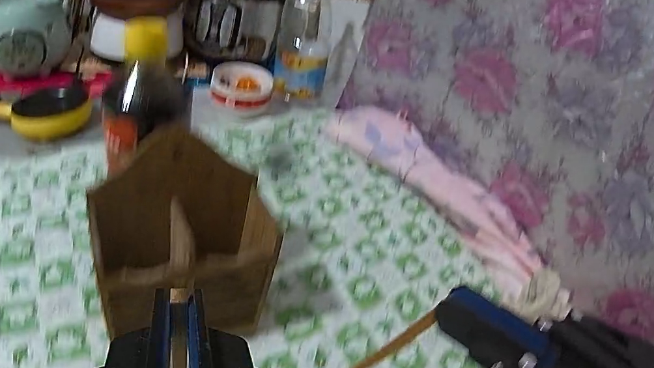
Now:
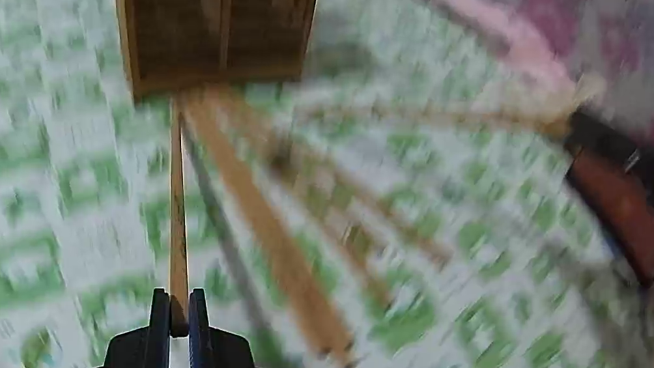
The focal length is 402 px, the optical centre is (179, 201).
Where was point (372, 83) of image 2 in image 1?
[321, 326]
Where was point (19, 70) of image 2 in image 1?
[18, 303]
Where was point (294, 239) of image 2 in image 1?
out of view
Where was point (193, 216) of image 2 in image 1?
out of view
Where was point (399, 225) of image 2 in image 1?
out of view
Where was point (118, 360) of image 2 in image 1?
on the gripper
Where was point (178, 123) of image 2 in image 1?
out of view
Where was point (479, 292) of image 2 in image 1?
out of view
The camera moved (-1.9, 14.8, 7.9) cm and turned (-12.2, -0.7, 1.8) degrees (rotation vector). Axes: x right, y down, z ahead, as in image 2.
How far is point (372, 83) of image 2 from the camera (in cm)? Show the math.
In image 1: (321, 326)
Lens distortion: too large to triangulate
Depth by eye ≈ 32.2 cm
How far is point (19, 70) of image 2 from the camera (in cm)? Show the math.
In image 1: (18, 303)
Lens distortion: too large to triangulate
Depth by eye ≈ 33.3 cm
